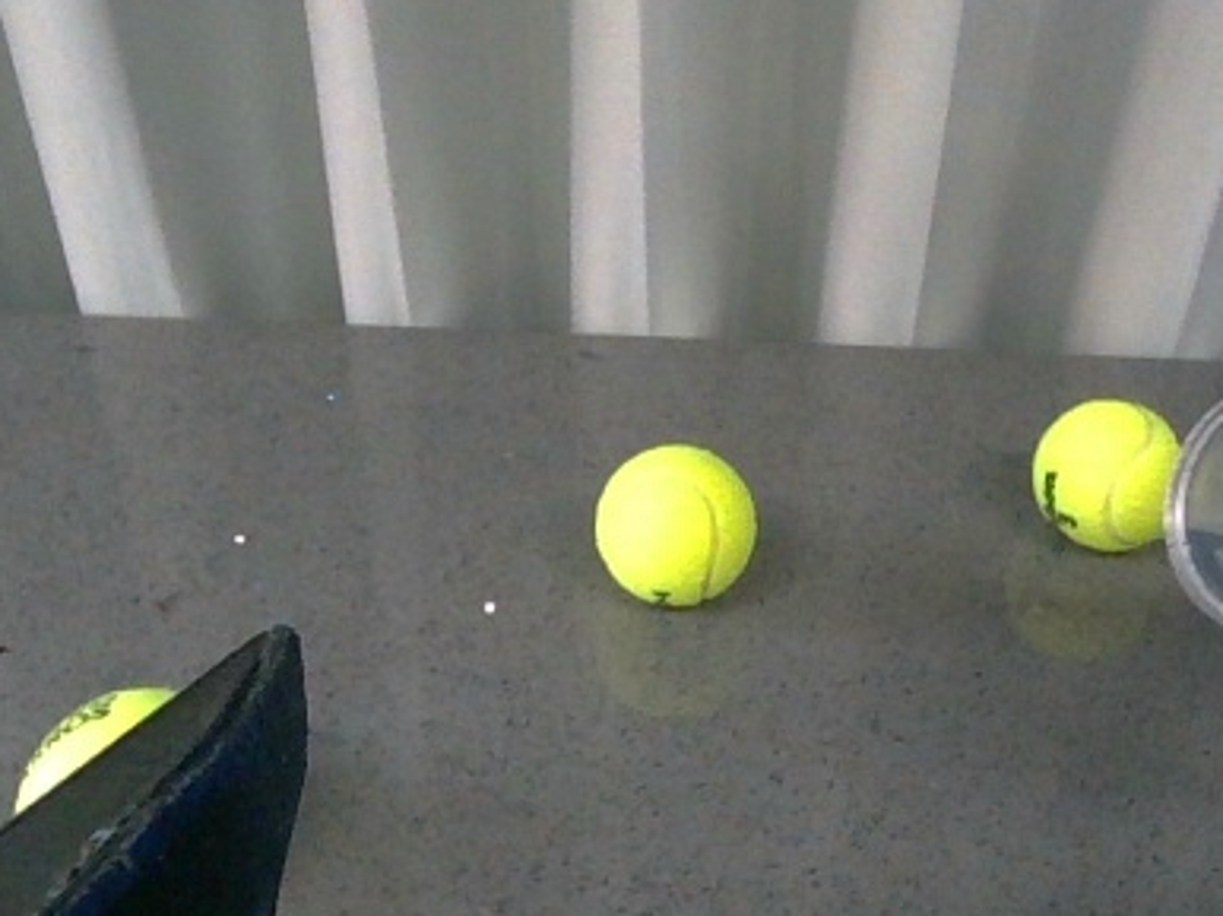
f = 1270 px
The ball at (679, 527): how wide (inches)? 2.6 inches.
